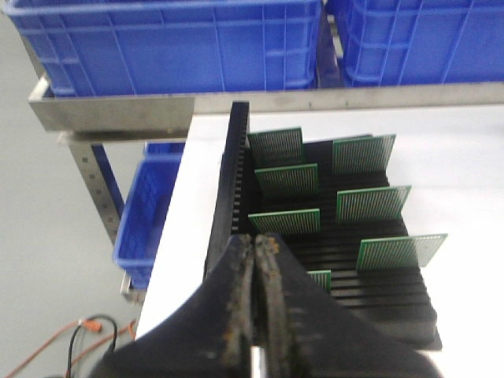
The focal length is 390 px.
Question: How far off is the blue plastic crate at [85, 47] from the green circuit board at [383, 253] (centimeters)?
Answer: 48.4 cm

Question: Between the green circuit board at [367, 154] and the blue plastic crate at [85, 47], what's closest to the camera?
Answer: the green circuit board

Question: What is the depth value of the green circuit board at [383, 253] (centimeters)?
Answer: 31.5 cm

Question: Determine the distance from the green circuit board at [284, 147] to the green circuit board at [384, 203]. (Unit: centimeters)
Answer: 13.1 cm

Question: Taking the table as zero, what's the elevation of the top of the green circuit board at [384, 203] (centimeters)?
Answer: 9.5 cm

